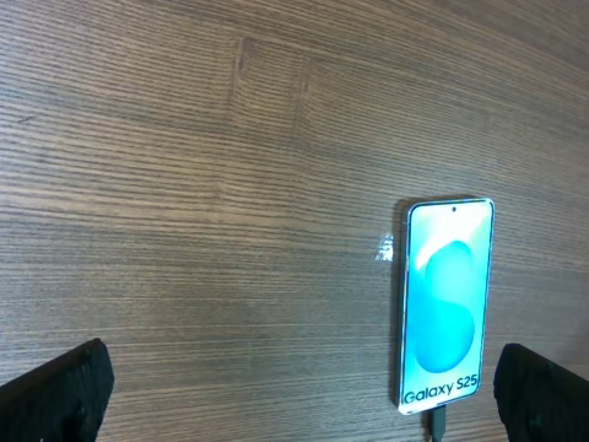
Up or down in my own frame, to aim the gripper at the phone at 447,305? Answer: down
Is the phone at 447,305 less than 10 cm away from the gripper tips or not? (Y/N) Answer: N
